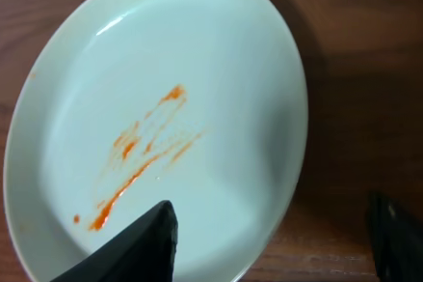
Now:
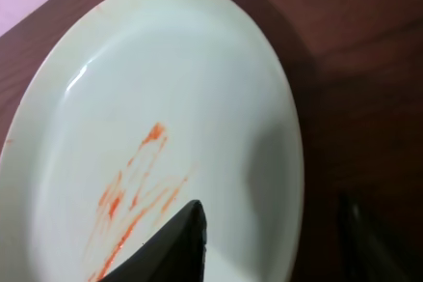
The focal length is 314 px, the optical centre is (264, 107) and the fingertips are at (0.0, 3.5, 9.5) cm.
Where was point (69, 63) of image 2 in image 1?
[98, 16]
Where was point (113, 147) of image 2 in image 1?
[132, 99]
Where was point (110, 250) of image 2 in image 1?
[121, 184]
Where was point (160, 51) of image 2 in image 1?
[188, 23]
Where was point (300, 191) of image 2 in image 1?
[299, 159]
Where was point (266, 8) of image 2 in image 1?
[291, 7]
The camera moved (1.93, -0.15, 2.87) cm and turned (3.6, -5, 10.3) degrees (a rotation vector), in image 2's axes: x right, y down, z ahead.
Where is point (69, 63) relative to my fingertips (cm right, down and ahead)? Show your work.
Match in image 1: (98, 16)
Lens distortion: small
Without the rotation = (98, 16) rotated by (-3.6, 5, -10.3) degrees = (122, 67)
Disparity in x = 122 - 69 = 53 px
Pixels from centre = 122 - 264 = -142 px
Depth = (focal length * move right - pixels from centre * move ahead) / disparity = (314 * 1.93 - (-142) * 2.87) / 53 = (606.02 - (-407.54)) / 53 = 1013.56 / 53 = 19.1 cm
Right of the camera = (x - centre x) * depth / focal length = (69 - 264) * 19.1 / 314 = -11.9 cm
Down from the camera = (y - centre y) * depth / focal length = (63 - 107) * 19.1 / 314 = -2.7 cm
Offset = (right, down, depth) - fingertips = (-11.9, -2.7, 19.1) - (0.0, 3.5, 9.5) = (-11.9, -6.2, 9.6) cm
Between the fingers? no
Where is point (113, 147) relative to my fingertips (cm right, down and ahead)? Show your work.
Match in image 1: (132, 99)
Lens distortion: small
Without the rotation = (132, 99) rotated by (-3.6, 5, -10.3) degrees = (165, 139)
Disparity in x = 165 - 113 = 52 px
Pixels from centre = 165 - 264 = -99 px
Depth = (focal length * move right - pixels from centre * move ahead) / disparity = (314 * 1.93 - (-99) * 2.87) / 52 = (606.02 - (-284.13)) / 52 = 890.15 / 52 = 17.1 cm
Right of the camera = (x - centre x) * depth / focal length = (113 - 264) * 17.1 / 314 = -8.2 cm
Down from the camera = (y - centre y) * depth / focal length = (147 - 107) * 17.1 / 314 = 2.2 cm
Offset = (right, down, depth) - fingertips = (-8.2, 2.2, 17.1) - (0.0, 3.5, 9.5) = (-8.2, -1.3, 7.6) cm
Between the fingers? no
